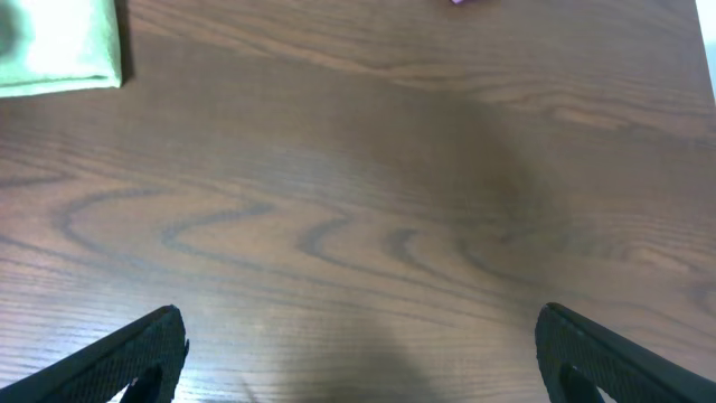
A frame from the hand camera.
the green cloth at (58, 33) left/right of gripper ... left
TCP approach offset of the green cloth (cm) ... 32.2
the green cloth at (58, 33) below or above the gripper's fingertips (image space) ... above
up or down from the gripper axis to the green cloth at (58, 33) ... up
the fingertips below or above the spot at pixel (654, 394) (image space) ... above
